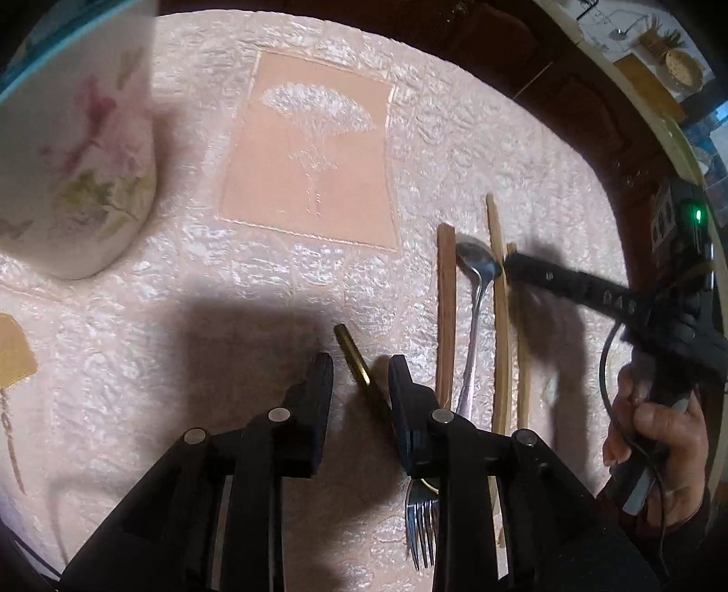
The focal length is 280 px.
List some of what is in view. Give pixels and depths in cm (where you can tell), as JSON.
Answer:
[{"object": "floral mug", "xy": [78, 160]}, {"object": "pink tablecloth", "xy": [228, 292], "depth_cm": 11.6}, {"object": "steel spoon", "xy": [478, 264], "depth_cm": 17.4}]

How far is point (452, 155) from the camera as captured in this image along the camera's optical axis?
0.624 feet

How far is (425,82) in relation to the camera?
0.167m

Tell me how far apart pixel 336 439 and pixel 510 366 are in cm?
12.3

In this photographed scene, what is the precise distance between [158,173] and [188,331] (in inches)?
3.63

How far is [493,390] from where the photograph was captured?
156 mm

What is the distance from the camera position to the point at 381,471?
118 mm

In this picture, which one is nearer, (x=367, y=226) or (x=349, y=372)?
(x=349, y=372)

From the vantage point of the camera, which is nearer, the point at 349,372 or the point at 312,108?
the point at 349,372

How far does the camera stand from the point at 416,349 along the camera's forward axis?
14.3cm

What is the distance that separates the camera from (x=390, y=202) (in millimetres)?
163

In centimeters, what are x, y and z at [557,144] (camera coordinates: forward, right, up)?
(23.4, 23.3, 18.2)

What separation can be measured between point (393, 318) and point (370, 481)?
0.084m

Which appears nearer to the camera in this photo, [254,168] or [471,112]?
[254,168]

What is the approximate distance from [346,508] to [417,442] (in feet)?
0.233

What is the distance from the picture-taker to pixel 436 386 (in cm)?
14.2

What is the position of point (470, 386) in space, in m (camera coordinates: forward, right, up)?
(0.150, 0.065, -0.052)

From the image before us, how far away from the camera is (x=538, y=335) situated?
0.187 meters
